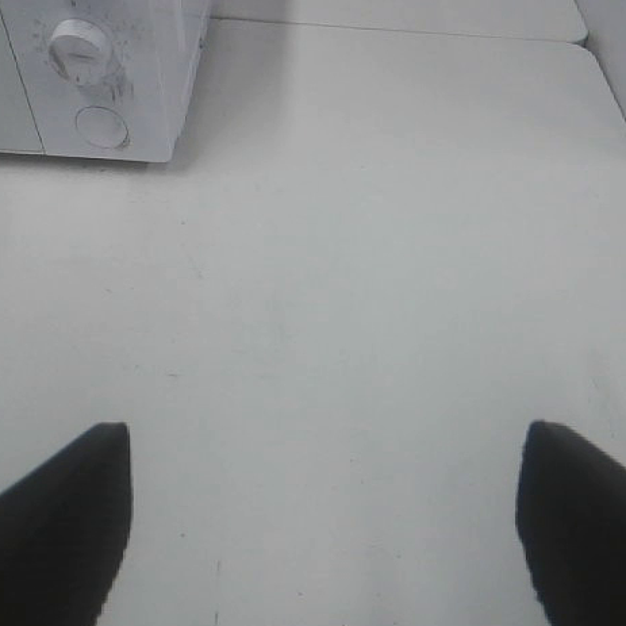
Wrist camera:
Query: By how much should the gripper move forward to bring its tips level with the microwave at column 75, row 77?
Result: approximately 35.7 centimetres
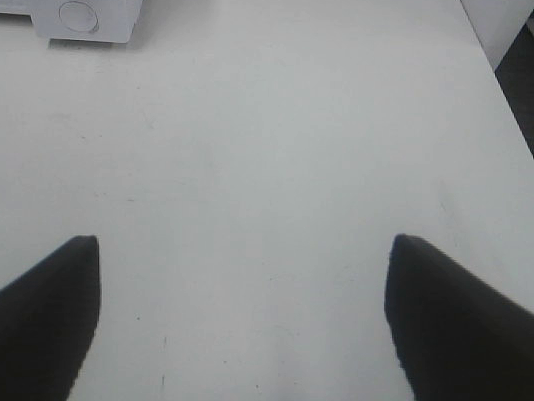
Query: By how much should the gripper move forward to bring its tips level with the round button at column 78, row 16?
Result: approximately 39.5 centimetres
